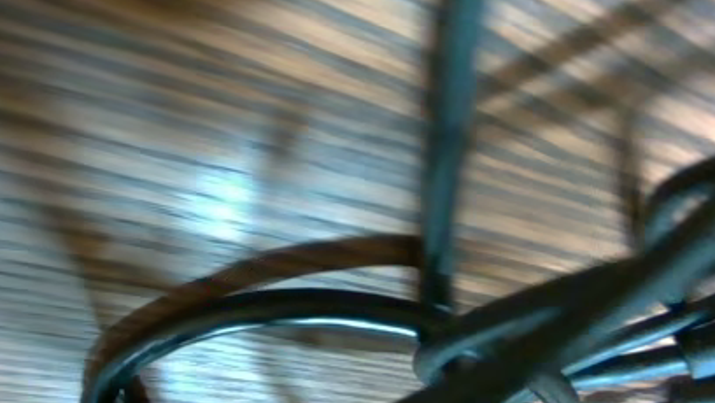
Query: So how far away from us is the spot at column 489, row 186 in this picture (centimeters)? Number only.
Result: 7.0
Query: From the camera, how far is the spot at column 659, row 123 (centimeters)? Number only.
Result: 6.8
Query: Estimate the camera's range to the spot at column 556, row 156. Answer in centimeters. Number only.
Result: 6.9
Query: Distance of the spot at column 198, row 240 from the lens (centimeters)? Number only.
Result: 6.8
Query: Give me the range from the camera to the spot at column 323, row 214. Answer in centimeters. Number only.
Result: 6.9
Query: depth of the spot at column 137, row 186
Answer in centimeters. Number only.
Result: 6.1
Query: Let me know the depth of the spot at column 269, row 169. Answer in centimeters. Number only.
Result: 6.3
